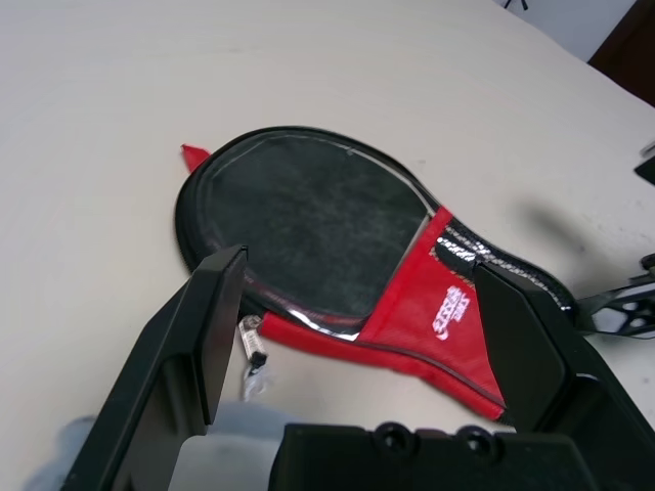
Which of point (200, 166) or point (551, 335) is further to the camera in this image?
point (200, 166)

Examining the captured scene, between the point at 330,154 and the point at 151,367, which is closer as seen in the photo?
the point at 151,367

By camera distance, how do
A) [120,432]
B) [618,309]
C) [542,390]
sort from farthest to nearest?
[618,309]
[542,390]
[120,432]

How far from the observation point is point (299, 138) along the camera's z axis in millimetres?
310

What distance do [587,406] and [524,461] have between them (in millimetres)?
30

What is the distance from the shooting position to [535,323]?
9.1 centimetres

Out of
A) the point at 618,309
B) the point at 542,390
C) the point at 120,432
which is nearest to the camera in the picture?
the point at 120,432

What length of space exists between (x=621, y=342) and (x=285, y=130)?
11.70 inches

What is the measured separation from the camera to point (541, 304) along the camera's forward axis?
0.10 m

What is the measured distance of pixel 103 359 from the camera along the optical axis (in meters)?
0.19

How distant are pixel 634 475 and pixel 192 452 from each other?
0.17 m

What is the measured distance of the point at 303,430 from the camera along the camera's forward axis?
6.1 centimetres

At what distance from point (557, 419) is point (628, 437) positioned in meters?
0.02

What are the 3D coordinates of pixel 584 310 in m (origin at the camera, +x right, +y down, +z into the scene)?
(0.177, 0.043, 0.276)

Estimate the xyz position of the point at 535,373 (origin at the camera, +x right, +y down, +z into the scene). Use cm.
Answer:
(4.6, 2.8, 8.9)

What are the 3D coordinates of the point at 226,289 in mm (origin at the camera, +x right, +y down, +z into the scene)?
(-25, 10, 100)

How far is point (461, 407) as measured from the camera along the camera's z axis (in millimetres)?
225

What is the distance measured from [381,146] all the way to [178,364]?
0.31m

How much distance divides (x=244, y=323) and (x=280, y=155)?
0.13 metres

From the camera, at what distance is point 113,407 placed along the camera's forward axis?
6.6 centimetres

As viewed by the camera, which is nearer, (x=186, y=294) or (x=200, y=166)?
(x=186, y=294)

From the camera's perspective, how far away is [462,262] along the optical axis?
0.28 meters

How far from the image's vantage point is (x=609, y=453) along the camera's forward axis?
0.07 metres
